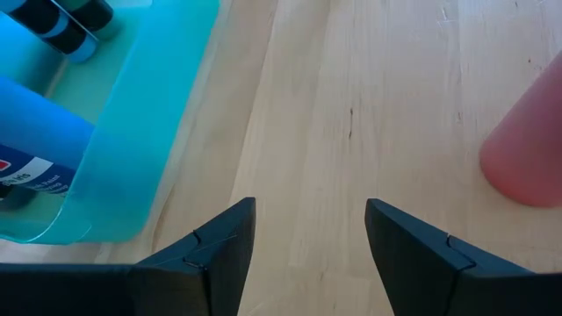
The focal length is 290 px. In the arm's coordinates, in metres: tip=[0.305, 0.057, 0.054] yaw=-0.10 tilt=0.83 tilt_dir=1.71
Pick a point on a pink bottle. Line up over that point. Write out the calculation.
Pink bottle: at (522, 147)
Where the gripper would land: (328, 239)
Error right in the image ~ 0.091 m
Error up in the image ~ 0.028 m
Image right, in the arm's axes = (cos(yaw), sin(yaw)) = (cos(-0.10), sin(-0.10)) = (0.995, -0.100)
Image up, in the arm's axes = (-sin(yaw), cos(yaw)) = (0.100, 0.995)
Move = error right * image right + error up * image up = 0.091 * (0.995, -0.100) + 0.028 * (0.100, 0.995) = (0.093, 0.019) m
Target = tip + move = (0.305, 0.057) + (0.093, 0.019) = (0.398, 0.076) m
Length of the move = sqrt(0.093**2 + 0.019**2) = 0.095 m
Lined up already (within 0.02 m)? 0.095 >= 0.02, so no
